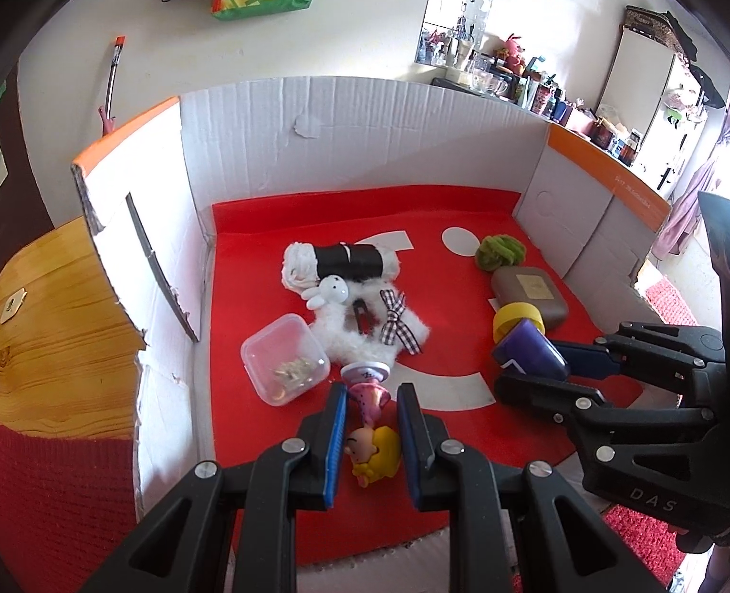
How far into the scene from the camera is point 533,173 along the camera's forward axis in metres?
0.219

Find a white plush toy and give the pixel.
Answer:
(353, 316)

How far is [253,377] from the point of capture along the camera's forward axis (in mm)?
116

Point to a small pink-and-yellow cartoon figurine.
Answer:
(372, 435)

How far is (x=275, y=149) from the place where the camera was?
0.162 meters

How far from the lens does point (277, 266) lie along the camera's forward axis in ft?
0.580

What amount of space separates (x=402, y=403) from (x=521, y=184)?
0.756 feet

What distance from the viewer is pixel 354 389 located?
0.114m

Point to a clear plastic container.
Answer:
[284, 361]

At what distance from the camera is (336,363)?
13.4 centimetres

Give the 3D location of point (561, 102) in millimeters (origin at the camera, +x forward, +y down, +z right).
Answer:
(911, -939, 904)

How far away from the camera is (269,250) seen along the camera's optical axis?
0.610 feet

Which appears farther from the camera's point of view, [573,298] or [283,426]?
[573,298]

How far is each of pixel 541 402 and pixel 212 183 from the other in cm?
21.8

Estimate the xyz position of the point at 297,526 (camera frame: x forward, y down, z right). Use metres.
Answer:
(0.084, 0.087, -0.027)

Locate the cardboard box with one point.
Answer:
(362,144)

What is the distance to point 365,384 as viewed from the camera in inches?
4.43

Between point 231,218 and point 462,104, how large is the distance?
0.181 m

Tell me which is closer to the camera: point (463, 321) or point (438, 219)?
point (463, 321)

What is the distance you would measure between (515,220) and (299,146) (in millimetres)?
206

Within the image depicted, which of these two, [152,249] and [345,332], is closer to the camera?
[152,249]
